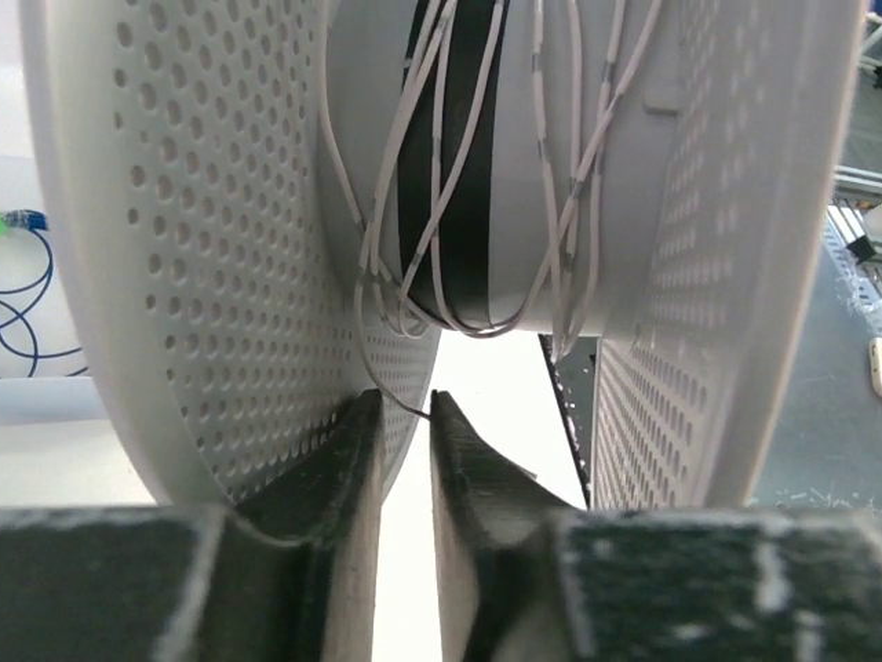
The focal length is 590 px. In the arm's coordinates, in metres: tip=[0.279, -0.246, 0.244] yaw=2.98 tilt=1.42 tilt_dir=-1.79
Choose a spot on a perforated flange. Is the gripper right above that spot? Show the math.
Perforated flange: at (171, 88)
Going straight down, the gripper lands at: (406, 403)
Offset right in the picture ≈ -0.056 m
Offset up in the picture ≈ 0.001 m
Picture right, in the arm's axes = (cos(yaw), sin(yaw)) = (cos(2.98), sin(2.98)) = (-0.987, 0.161)
Picture up, in the arm's axes = (-sin(yaw), cos(yaw)) = (-0.161, -0.987)
Move = offset right · picture right + offset up · picture up = -0.056 · (-0.987, 0.161) + 0.001 · (-0.161, -0.987) = (0.055, -0.010) m
Goal = tip + move = (0.279, -0.246) + (0.055, -0.010) = (0.334, -0.256) m
Length of the move = √(0.055² + (-0.010)²) = 0.056 m
Lined up (within 0.02 m)? 0.056 ≥ 0.02, so no
